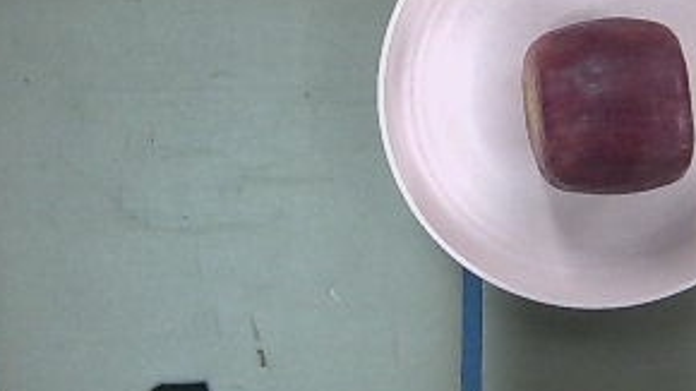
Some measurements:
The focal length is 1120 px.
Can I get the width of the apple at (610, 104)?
65 mm

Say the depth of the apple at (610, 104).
439 mm

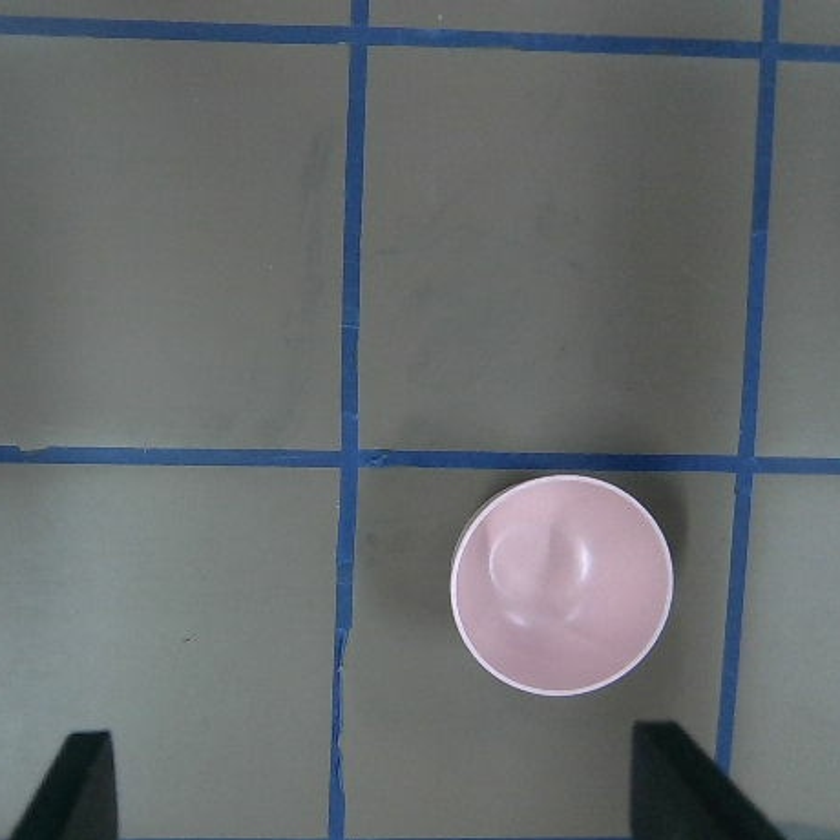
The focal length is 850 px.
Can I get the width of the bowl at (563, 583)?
118 mm

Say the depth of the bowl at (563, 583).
500 mm

